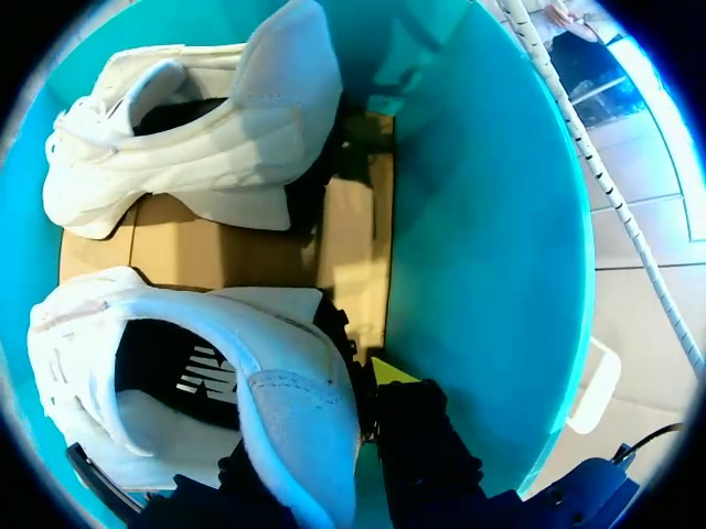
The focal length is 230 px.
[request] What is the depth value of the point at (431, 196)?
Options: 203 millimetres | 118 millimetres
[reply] 118 millimetres
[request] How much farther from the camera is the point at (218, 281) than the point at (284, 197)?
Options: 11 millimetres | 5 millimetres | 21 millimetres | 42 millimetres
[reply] 21 millimetres
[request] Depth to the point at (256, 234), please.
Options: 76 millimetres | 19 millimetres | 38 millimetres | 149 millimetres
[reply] 149 millimetres
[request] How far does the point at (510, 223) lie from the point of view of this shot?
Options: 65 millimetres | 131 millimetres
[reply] 65 millimetres
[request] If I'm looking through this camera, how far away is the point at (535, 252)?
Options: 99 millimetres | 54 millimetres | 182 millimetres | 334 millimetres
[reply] 54 millimetres
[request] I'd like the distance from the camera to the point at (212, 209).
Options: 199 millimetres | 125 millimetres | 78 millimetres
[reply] 125 millimetres
